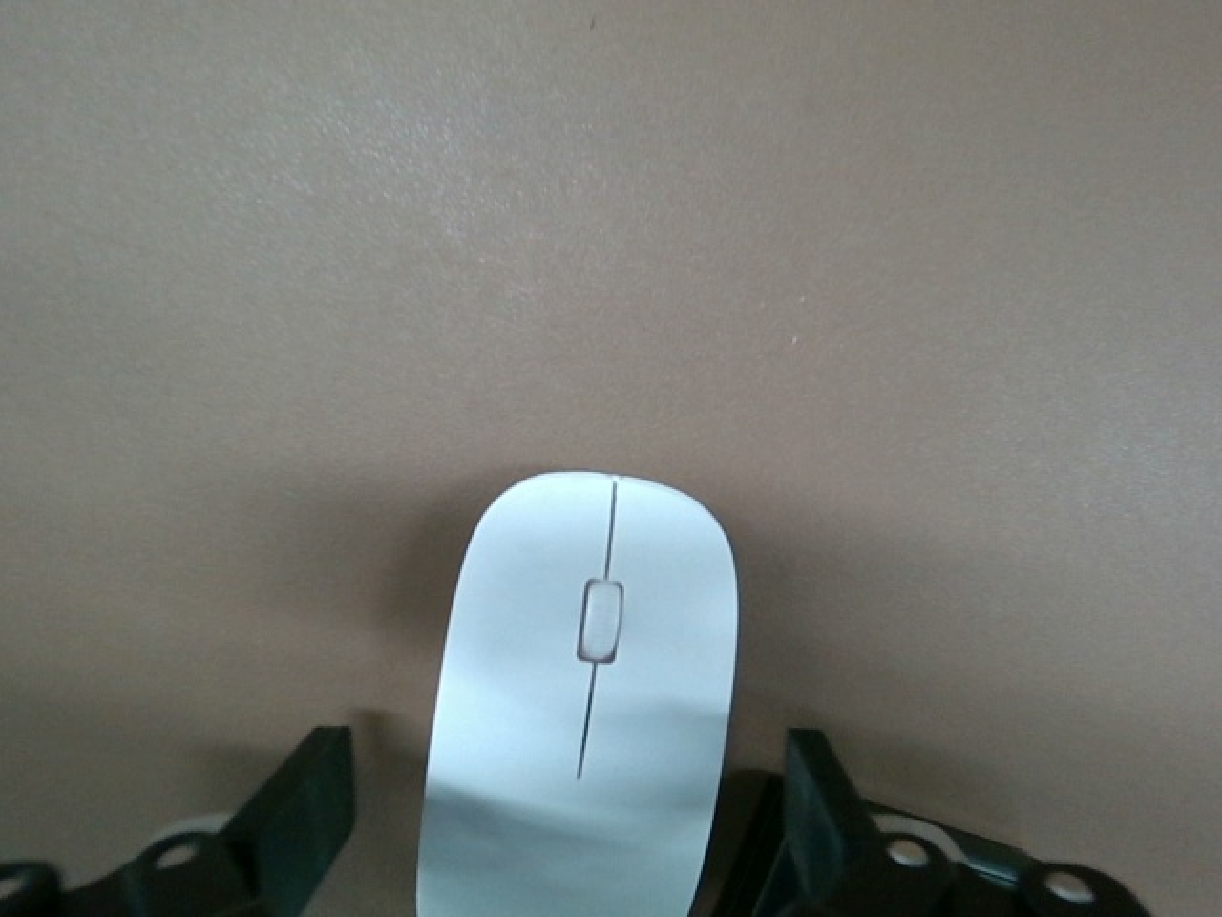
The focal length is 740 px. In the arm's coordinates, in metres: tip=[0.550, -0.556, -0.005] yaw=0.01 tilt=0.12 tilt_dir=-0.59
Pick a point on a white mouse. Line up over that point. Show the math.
White mouse: at (581, 707)
Going straight down, the gripper lands at: (570, 746)
Gap right in the picture ≈ 0.002 m
Gap up in the picture ≈ 0.017 m
Picture right, in the arm's axes = (cos(yaw), sin(yaw)) = (cos(0.01), sin(0.01)) = (1.000, 0.010)
Picture up, in the arm's axes = (-sin(yaw), cos(yaw)) = (-0.010, 1.000)
Move = gap right × picture right + gap up × picture up = 0.002 × (1.000, 0.010) + 0.017 × (-0.010, 1.000) = (0.002, 0.017) m
Target = tip + move = (0.550, -0.556) + (0.002, 0.017) = (0.552, -0.539) m
Length of the move = √(0.002² + 0.017²) = 0.017 m
Lined up already (within 0.02 m)? 0.017 < 0.02, so yes
